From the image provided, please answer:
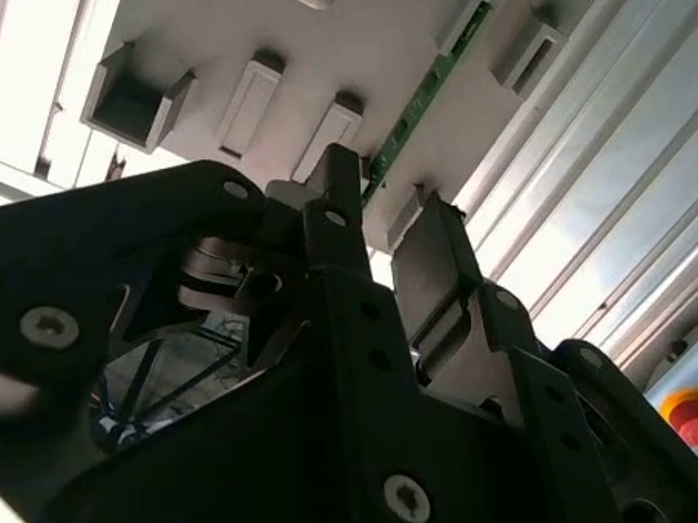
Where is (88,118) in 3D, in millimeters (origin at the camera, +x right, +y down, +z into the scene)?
(-126, -69, 290)

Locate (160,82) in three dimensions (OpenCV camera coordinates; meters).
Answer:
(-0.100, -0.096, 0.319)

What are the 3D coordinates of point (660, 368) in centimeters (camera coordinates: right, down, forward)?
(20.8, 7.2, 40.7)

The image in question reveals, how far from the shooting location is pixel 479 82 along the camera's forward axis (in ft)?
1.03

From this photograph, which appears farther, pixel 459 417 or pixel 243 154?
pixel 243 154

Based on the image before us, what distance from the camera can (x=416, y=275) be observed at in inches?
5.83

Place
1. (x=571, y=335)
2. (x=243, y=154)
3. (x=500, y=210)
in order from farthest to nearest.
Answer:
(x=571, y=335) → (x=500, y=210) → (x=243, y=154)

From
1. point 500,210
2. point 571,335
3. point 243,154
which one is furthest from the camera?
point 571,335

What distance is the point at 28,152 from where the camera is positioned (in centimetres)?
35.2

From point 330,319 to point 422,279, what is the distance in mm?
60

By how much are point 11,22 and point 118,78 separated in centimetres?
6.7

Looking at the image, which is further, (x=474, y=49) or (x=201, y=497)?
(x=474, y=49)

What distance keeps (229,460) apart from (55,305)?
1.13 inches

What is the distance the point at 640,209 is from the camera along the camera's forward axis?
0.36 m

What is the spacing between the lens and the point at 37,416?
0.07m

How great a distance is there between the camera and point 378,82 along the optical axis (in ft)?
1.04

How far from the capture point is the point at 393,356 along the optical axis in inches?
3.42

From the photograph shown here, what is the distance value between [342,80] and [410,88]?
0.04 metres

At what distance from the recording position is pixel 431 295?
136 millimetres

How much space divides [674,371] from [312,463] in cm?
37.7

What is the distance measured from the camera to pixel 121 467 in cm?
6.4

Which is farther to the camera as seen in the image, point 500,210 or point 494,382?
point 500,210

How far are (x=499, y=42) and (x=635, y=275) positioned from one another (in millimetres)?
181
